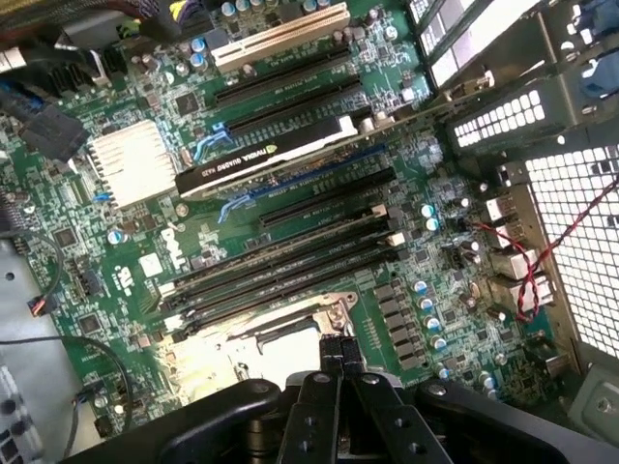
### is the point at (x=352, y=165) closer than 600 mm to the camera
Yep.

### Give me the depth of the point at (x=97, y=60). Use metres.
Roughly 0.229 m.

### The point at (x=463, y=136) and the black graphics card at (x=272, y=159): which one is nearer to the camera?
The black graphics card at (x=272, y=159), it seems.

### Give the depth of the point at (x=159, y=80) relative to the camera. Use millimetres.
Somewhere near 238 mm.

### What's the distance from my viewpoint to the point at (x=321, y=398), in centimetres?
Roughly 9.5 cm.

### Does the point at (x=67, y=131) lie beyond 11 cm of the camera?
Yep.

